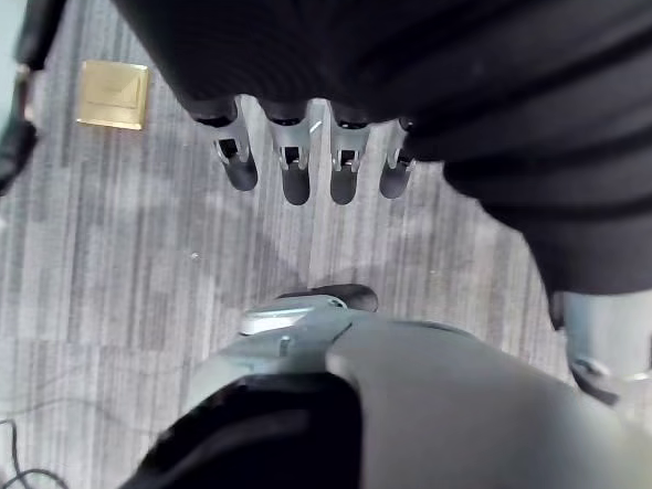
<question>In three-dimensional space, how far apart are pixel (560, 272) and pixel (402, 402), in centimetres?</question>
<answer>5.1</answer>
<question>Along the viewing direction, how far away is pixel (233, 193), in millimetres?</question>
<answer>541</answer>
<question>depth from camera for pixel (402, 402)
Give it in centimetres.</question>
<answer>9.2</answer>
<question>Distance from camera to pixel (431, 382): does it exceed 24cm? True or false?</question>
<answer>False.</answer>
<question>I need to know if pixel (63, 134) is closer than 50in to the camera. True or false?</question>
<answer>True.</answer>
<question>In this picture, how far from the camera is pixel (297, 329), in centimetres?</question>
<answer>13.9</answer>
